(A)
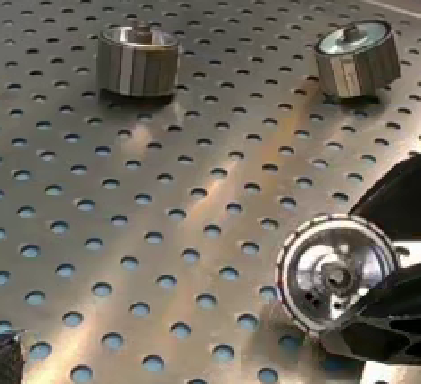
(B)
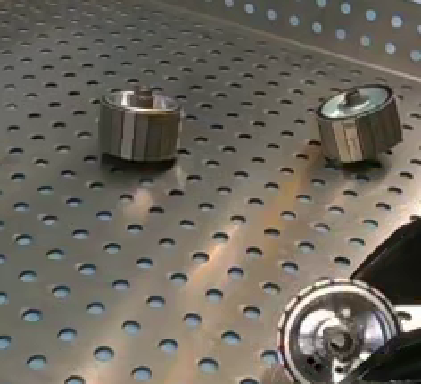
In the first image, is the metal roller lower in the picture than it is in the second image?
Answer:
No.
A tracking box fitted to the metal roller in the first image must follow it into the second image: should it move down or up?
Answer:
Down.
